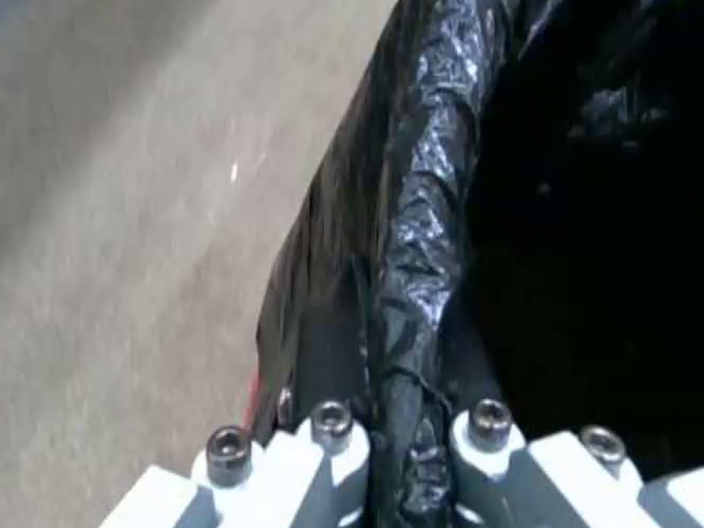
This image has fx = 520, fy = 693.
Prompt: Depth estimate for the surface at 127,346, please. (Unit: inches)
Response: 15.9

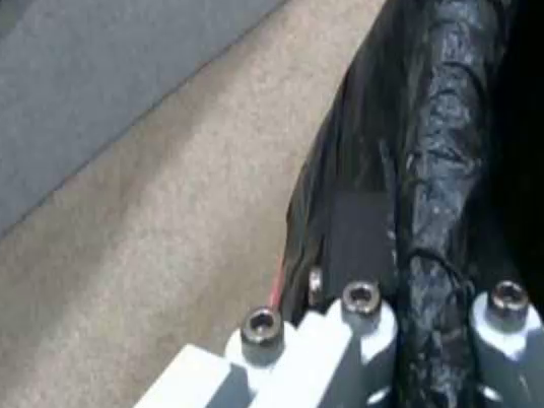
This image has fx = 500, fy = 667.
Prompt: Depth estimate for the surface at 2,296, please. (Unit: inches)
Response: 20.3

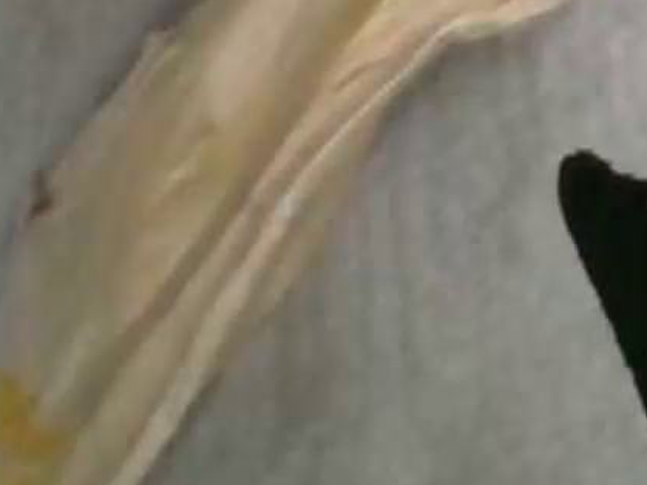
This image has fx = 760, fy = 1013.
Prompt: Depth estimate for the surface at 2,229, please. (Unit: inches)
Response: 7.9

